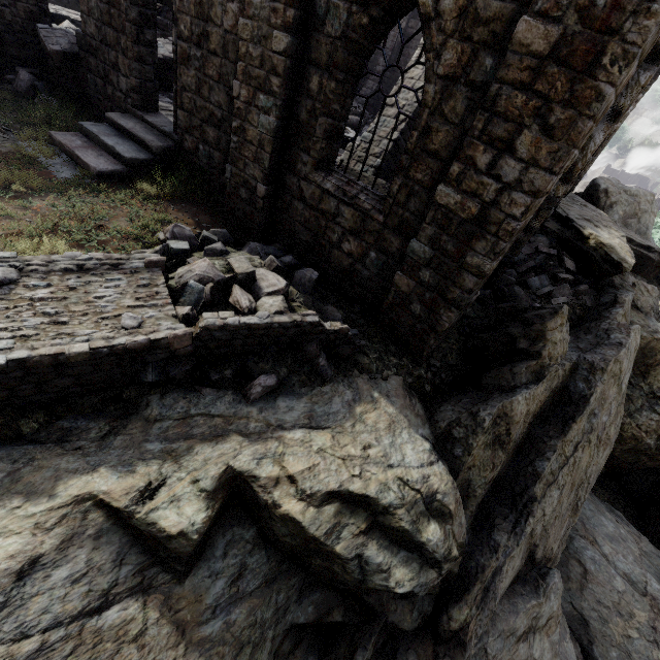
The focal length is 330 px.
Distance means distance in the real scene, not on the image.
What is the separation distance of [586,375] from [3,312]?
11871mm

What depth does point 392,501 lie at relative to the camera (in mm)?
4582

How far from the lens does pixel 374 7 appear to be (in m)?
5.16

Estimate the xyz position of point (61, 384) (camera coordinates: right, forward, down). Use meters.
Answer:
(-3.26, 4.01, 0.66)

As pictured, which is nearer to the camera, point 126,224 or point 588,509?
point 126,224

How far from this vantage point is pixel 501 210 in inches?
190

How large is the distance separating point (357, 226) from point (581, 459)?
8.48m

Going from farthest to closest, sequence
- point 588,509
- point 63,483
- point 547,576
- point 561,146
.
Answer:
point 588,509 > point 547,576 > point 561,146 > point 63,483

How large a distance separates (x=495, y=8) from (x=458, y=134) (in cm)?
143

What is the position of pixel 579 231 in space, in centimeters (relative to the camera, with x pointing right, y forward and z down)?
(1018, 1349, -403)

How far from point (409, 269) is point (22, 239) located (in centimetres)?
699

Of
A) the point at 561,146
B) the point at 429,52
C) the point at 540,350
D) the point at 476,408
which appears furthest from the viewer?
the point at 540,350

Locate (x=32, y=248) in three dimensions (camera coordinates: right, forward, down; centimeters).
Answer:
(-507, 562, -140)

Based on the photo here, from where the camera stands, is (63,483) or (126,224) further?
(126,224)

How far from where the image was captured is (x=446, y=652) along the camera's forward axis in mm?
5137

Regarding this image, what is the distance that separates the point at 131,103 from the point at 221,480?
438 inches

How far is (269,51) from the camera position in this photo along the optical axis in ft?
20.1

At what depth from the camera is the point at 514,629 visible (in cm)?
672

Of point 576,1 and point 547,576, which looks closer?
point 576,1

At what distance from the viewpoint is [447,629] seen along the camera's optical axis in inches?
207

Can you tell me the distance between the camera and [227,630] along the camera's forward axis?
3807 millimetres

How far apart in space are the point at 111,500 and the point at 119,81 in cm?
1170

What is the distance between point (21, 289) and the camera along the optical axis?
14.1ft
